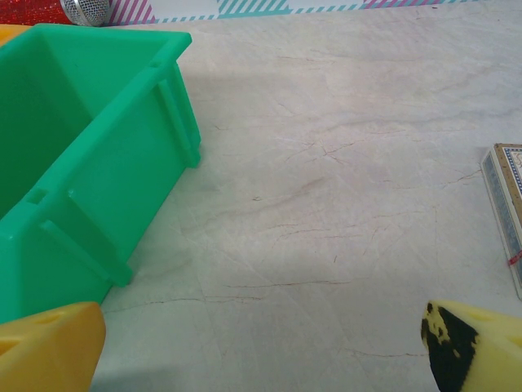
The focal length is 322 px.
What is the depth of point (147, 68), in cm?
16.3
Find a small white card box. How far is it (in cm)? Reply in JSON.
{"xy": [507, 204], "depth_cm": 17.0}
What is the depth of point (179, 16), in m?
0.41
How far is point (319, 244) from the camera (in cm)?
17.9
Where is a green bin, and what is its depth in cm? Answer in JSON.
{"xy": [81, 163], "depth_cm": 12.8}
